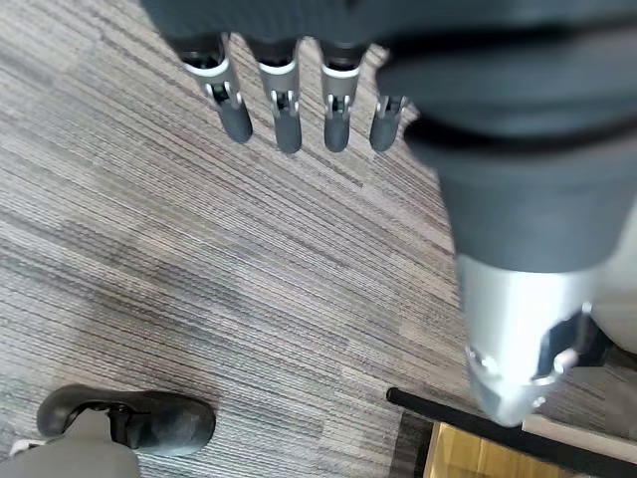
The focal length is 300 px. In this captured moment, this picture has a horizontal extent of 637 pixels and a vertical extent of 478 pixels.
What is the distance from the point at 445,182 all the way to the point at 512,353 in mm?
52

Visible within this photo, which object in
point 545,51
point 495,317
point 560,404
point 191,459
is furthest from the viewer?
point 560,404

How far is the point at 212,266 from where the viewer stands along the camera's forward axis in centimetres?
45.7

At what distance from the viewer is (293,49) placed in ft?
0.317

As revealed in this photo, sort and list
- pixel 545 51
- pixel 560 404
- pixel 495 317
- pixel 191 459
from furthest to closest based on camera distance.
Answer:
pixel 560 404, pixel 191 459, pixel 495 317, pixel 545 51

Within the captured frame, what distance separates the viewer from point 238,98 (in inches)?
4.43

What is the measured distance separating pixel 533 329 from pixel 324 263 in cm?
46.5

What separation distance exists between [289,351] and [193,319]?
158 millimetres

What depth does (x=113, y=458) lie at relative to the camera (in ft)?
0.780

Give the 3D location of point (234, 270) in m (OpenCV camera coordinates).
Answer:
(-0.145, 0.054, 0.470)

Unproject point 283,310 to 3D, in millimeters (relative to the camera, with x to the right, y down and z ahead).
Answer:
(-70, 122, 490)

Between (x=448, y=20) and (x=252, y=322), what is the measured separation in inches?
18.57

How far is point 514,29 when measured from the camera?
1.89 inches

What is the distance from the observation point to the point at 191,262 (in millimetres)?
447

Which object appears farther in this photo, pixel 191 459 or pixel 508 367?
pixel 191 459

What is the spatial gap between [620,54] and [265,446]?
56.3cm

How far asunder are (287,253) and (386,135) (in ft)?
1.209

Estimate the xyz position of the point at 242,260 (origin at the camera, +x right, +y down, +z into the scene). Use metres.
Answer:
(-0.134, 0.038, 0.477)

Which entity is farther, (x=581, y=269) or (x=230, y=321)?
(x=230, y=321)

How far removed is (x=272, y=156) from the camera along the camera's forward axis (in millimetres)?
506

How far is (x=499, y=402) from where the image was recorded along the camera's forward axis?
0.101 metres

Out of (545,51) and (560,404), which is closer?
(545,51)

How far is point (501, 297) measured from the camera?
6.4 cm
